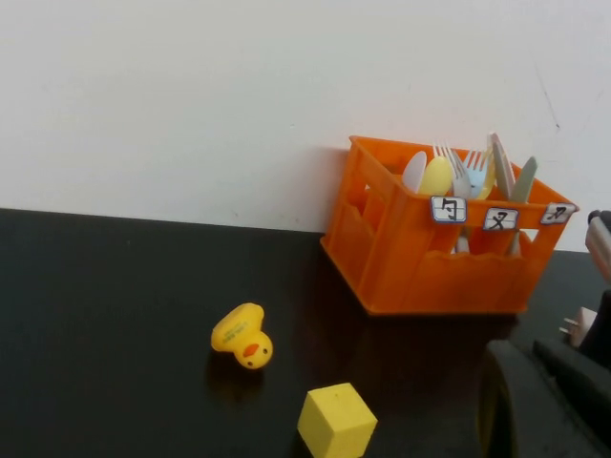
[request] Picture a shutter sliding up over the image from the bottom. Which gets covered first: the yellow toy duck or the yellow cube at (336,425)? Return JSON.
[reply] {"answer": "the yellow cube"}
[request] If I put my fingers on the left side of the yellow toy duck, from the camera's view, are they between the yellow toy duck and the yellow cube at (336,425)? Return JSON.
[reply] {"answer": "no"}
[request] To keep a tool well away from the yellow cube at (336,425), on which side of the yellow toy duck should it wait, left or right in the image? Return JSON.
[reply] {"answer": "left"}
